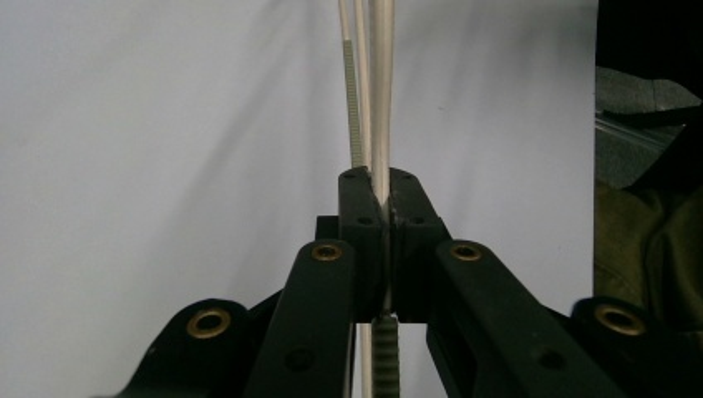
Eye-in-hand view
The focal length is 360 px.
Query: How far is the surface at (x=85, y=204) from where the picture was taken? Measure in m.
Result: 0.197
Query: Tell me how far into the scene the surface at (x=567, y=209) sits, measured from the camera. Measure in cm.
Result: 24.4
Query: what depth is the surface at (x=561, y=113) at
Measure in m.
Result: 0.289
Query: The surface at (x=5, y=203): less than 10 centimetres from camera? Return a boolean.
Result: False
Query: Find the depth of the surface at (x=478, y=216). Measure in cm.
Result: 23.2
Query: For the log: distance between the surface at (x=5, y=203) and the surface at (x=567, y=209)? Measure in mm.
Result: 337
